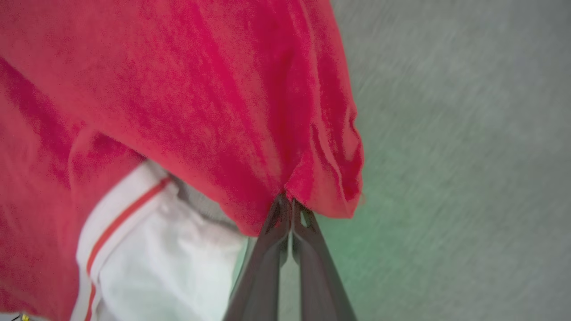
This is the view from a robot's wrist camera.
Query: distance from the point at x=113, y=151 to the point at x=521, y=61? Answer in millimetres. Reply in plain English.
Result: They're about 220 millimetres apart.
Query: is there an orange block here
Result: no
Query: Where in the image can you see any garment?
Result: x=232, y=103
